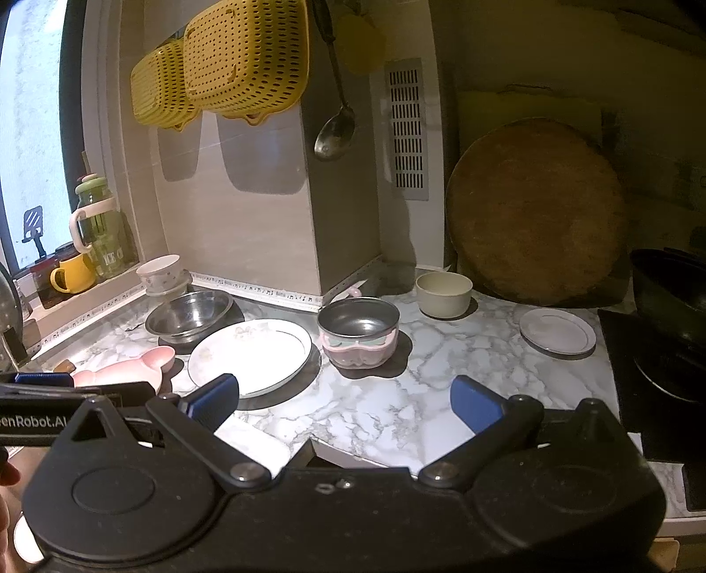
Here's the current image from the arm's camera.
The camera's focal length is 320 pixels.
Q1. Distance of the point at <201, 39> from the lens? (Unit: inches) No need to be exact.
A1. That's 13 inches.

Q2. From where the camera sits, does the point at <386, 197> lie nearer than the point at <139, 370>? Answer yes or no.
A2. No

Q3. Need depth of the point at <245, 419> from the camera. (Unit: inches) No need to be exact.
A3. 15 inches or so.

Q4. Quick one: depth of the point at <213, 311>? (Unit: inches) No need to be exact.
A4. Looks like 25 inches.

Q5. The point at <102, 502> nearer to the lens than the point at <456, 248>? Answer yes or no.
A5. Yes

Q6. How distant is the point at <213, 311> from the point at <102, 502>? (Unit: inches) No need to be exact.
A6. Looks like 25 inches.

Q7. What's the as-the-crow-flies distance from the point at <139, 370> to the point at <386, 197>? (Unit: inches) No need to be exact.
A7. 23 inches

